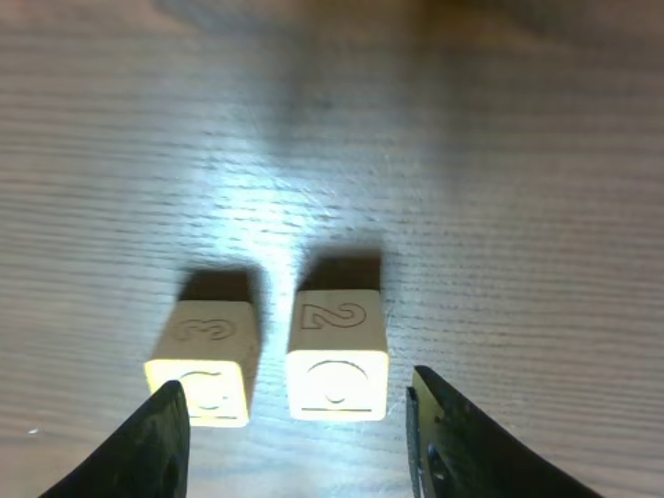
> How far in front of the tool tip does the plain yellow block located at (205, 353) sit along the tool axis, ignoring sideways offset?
0.040 m
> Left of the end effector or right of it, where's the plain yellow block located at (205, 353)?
left
